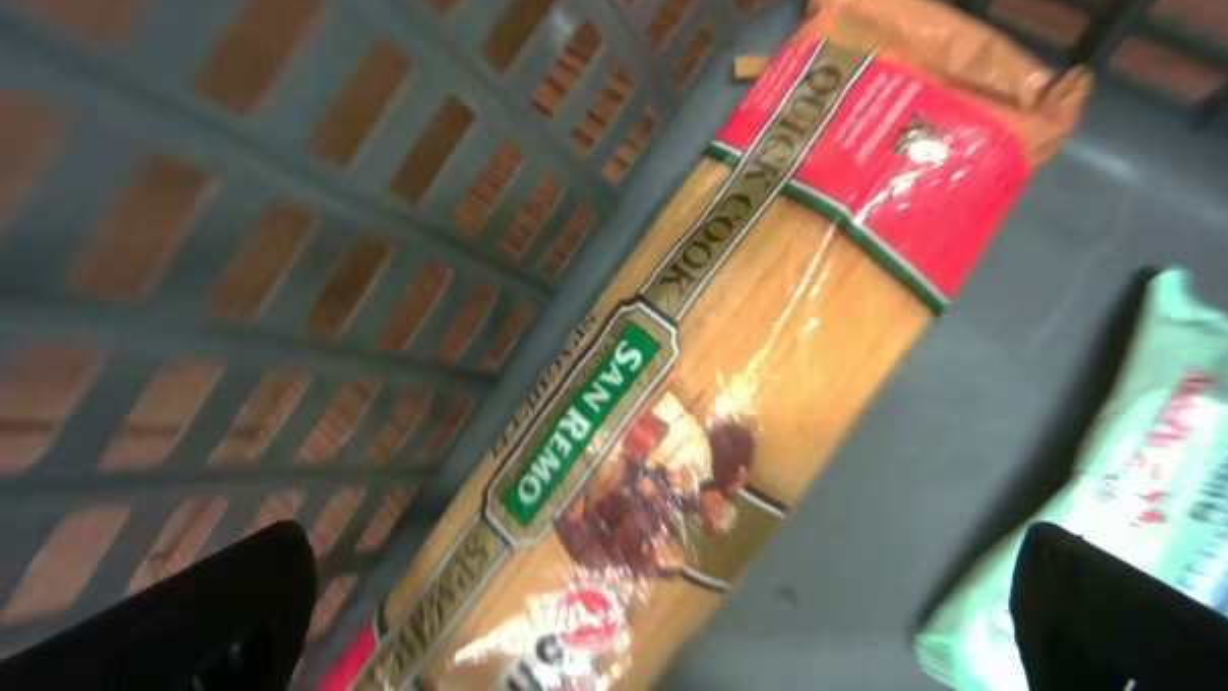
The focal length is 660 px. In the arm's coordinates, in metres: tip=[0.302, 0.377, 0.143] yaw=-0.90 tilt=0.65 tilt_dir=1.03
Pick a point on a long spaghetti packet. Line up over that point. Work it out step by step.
Long spaghetti packet: pixel (802, 261)
Spot straight below the gripper: (736, 494)
Error right in the picture ~ 0.020 m
Error up in the picture ~ 0.065 m
Picture right, in the arm's axes = (cos(yaw), sin(yaw)) = (cos(-0.90), sin(-0.90)) = (0.622, -0.783)
Picture up, in the arm's axes = (-sin(yaw), cos(yaw)) = (0.783, 0.622)
Move = error right * picture right + error up * picture up = 0.020 * (0.622, -0.783) + 0.065 * (0.783, 0.622) = (0.063, 0.025) m
New position = tip + move = (0.302, 0.377) + (0.063, 0.025) = (0.365, 0.402) m
Distance to move = sqrt(0.063**2 + 0.025**2) = 0.068 m
Lined up before moving (within 0.02 m)? 0.068 >= 0.02, so no
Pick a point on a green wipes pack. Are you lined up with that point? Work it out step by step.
Green wipes pack: pixel (1182, 494)
Spot straight below the gripper: (736, 494)
Error right in the picture ~ 0.111 m
Error up in the picture ~ 0.003 m
Picture right, in the arm's axes = (cos(yaw), sin(yaw)) = (cos(-0.90), sin(-0.90)) = (0.622, -0.783)
Picture up, in the arm's axes = (-sin(yaw), cos(yaw)) = (0.783, 0.622)
Move = error right * picture right + error up * picture up = 0.111 * (0.622, -0.783) + 0.003 * (0.783, 0.622) = (0.071, -0.085) m
New position = tip + move = (0.302, 0.377) + (0.071, -0.085) = (0.373, 0.292) m
Distance to move = sqrt(0.071**2 + (-0.085)**2) = 0.111 m
Lined up (within 0.02 m)? 0.111 >= 0.02, so no
